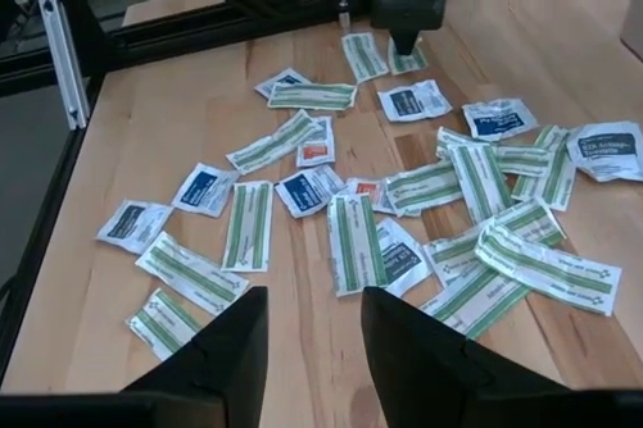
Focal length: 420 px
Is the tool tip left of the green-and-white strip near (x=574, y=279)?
yes

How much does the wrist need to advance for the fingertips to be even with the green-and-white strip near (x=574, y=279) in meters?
0.13

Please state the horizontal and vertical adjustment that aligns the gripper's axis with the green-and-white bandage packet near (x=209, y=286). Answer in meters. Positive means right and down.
[-0.06, 0.09]

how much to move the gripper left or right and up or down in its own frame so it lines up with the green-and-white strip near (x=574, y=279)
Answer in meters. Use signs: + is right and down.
[0.17, 0.06]

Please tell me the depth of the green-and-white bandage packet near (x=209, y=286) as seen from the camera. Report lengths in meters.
0.31

